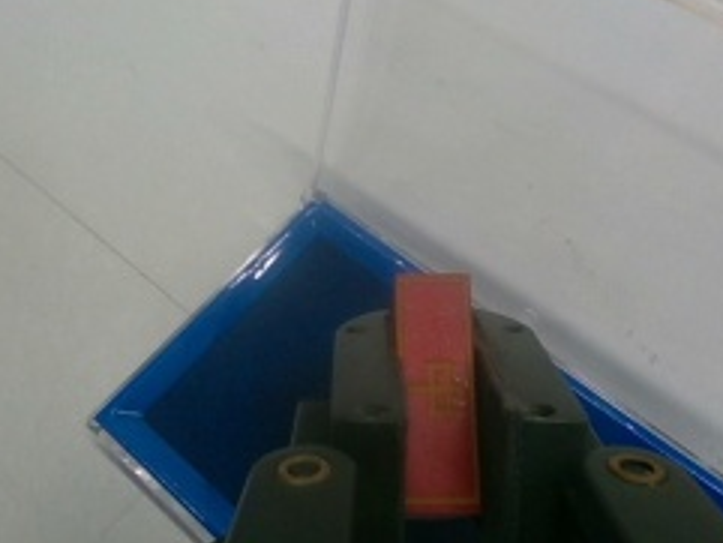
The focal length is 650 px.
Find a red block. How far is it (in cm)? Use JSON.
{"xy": [430, 295], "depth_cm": 9.7}
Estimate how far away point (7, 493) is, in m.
0.171
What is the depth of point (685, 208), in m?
0.192
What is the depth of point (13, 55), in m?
0.233
